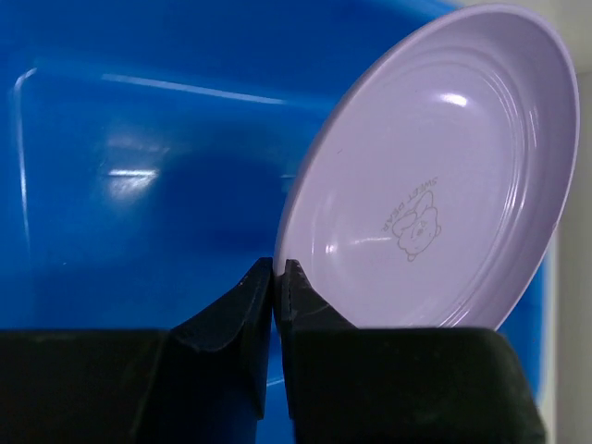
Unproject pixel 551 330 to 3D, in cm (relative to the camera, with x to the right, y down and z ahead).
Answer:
(42.2, 17.2, 59.7)

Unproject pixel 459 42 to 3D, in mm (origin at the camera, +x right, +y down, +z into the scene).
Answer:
(61, -71, 137)

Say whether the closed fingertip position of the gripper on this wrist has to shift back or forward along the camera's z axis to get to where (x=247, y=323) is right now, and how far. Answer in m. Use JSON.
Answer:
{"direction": "back", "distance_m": 0.068}

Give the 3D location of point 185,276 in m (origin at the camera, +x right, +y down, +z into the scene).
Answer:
(-0.080, 0.035, 0.257)

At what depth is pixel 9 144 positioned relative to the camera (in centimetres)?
19.6

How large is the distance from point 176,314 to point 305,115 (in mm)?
189

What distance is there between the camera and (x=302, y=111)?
30.4 centimetres

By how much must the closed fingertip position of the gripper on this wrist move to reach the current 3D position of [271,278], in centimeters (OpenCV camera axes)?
(-0.4, 0.2, -2.1)

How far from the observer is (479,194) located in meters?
0.200

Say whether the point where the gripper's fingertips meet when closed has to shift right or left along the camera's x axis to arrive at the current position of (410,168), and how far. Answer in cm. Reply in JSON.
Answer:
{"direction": "right", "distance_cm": 5.8}

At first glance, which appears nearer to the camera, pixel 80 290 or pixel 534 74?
pixel 534 74

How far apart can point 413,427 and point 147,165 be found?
0.804 ft

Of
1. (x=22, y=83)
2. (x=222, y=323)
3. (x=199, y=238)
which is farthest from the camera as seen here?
(x=199, y=238)

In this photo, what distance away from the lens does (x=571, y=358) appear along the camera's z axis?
618mm

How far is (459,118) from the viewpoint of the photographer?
0.562 ft

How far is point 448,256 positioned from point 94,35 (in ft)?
0.769

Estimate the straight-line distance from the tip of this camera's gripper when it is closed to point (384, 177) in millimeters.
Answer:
59

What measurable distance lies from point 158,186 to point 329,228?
0.143m

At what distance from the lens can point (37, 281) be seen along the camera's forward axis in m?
0.210

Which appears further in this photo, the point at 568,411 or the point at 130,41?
the point at 568,411

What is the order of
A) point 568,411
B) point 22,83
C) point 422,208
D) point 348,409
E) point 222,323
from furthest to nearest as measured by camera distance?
point 568,411
point 22,83
point 422,208
point 222,323
point 348,409

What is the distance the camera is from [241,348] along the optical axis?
6.6 cm

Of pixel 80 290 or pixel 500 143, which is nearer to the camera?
pixel 500 143

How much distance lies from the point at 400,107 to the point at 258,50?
12.2 centimetres

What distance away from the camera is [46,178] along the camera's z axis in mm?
210

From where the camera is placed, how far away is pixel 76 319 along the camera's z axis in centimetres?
22.2

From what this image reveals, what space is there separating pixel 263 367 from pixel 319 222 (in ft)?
0.210
